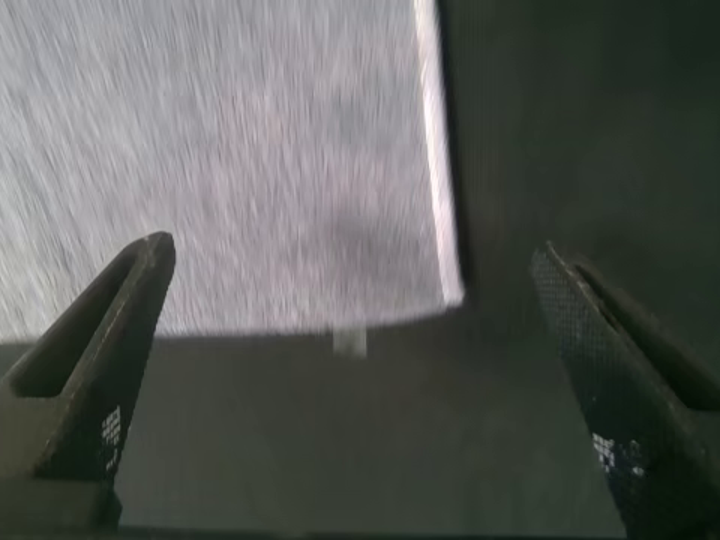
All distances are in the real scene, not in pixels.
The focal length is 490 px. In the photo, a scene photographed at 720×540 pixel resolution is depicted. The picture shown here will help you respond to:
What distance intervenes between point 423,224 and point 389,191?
17 mm

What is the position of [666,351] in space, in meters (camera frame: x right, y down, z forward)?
(0.054, 0.015, 0.091)

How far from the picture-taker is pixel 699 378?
87mm

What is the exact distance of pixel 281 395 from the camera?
219 millimetres

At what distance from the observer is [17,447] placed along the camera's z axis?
0.064m

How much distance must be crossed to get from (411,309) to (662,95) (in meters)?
0.103

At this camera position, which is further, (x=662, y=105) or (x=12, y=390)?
(x=662, y=105)

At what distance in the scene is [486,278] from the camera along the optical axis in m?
0.185

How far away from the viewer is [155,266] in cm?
10.7

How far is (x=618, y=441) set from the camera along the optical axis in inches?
3.71

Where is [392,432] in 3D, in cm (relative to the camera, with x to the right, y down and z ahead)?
(1.4, 7.3, 22.1)

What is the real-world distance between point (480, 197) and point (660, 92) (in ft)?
0.193

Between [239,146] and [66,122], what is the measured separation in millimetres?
66

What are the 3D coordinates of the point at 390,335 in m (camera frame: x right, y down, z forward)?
(0.012, 0.027, 0.200)

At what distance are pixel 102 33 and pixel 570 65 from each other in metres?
0.150

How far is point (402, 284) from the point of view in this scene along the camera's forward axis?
0.181 m

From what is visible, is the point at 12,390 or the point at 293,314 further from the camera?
the point at 293,314

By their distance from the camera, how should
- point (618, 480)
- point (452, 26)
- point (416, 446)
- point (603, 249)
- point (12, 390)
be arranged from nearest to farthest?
point (12, 390), point (618, 480), point (452, 26), point (603, 249), point (416, 446)

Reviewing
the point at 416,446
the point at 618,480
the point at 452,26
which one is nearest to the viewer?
the point at 618,480

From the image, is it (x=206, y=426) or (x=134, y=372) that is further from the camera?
(x=206, y=426)

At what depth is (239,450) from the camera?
0.776 feet

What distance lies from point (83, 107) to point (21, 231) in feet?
0.209

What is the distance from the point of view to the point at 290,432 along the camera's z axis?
0.228m
